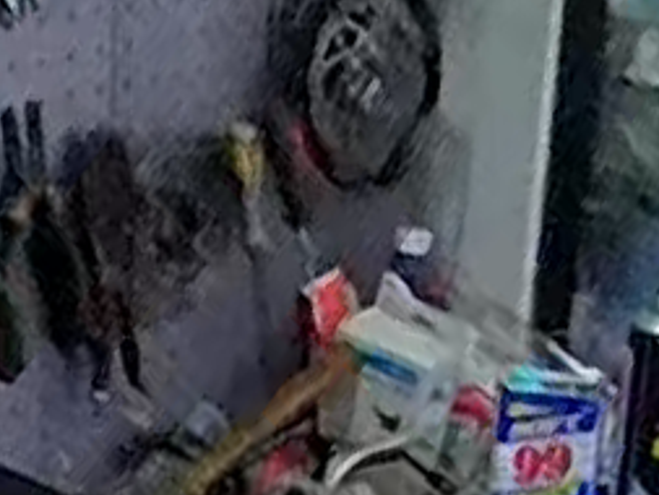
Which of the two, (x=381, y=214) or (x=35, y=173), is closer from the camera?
(x=35, y=173)

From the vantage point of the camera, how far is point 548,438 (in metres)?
1.354

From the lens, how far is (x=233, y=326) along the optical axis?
4.530 ft

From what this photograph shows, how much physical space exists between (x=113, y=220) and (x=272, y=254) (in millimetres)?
180

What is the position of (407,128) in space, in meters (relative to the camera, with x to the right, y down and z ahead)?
(0.070, -0.106, 1.483)

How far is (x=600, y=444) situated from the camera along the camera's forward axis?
135.0 centimetres

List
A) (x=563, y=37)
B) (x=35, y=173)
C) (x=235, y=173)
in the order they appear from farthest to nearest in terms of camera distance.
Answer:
(x=563, y=37)
(x=235, y=173)
(x=35, y=173)

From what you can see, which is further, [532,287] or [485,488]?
[532,287]

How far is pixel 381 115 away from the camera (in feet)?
4.754

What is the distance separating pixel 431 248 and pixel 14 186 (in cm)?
47.5

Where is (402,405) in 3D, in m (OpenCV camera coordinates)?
(0.063, 0.136, 1.421)

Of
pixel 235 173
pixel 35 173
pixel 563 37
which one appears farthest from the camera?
pixel 563 37

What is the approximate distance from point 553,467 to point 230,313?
296mm

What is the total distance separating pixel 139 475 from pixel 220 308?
15.5 cm

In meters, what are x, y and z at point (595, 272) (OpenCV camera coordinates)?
(0.254, 0.024, 1.588)

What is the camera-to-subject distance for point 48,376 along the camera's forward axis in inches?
48.96

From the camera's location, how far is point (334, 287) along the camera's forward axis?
4.760 ft

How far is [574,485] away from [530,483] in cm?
3.6

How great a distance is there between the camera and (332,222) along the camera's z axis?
1.431 metres

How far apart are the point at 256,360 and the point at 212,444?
8.7 cm

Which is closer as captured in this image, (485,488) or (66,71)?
(66,71)

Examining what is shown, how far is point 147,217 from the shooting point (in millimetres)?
1288

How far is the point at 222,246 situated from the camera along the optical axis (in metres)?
1.361
